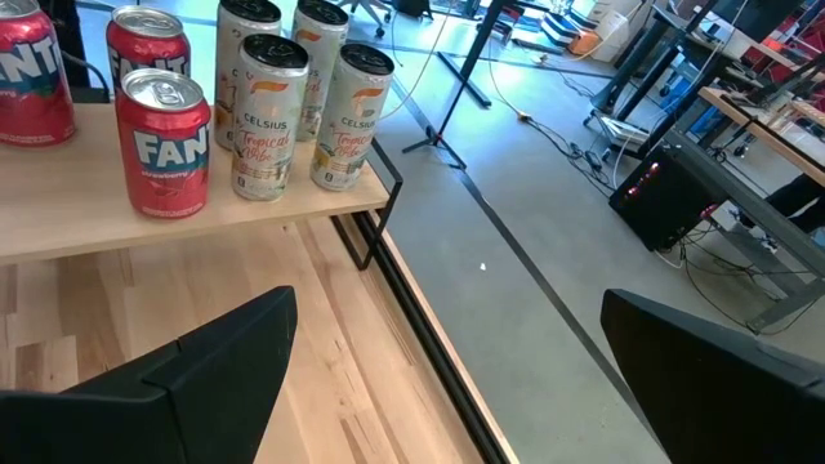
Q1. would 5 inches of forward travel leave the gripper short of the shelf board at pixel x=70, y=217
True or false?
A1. true

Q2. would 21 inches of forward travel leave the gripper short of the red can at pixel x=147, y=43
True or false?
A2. false

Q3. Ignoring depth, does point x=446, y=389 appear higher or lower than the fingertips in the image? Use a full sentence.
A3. Point x=446, y=389 is lower in the image.

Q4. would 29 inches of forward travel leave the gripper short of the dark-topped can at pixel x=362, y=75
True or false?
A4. false

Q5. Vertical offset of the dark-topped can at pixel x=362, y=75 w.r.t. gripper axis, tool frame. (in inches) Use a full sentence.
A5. According to the wrist camera, the dark-topped can at pixel x=362, y=75 sits relative to the claw's center line at 2 inches up.

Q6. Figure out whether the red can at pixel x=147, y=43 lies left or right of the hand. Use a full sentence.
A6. Relative to my fingers, the red can at pixel x=147, y=43 is on my left.

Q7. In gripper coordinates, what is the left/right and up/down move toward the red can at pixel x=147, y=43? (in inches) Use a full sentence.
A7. To line the gripper up with the red can at pixel x=147, y=43 in its own frame, it should move 10 inches left and 3 inches up.

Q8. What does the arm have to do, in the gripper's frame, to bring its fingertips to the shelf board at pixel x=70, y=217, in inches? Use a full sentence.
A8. The hand-frame displacement from the fingertips to the shelf board at pixel x=70, y=217 is 12 inches left, 2 inches down and 9 inches forward.

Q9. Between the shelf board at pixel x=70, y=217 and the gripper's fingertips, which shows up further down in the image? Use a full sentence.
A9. The gripper's fingertips are further down in the image.

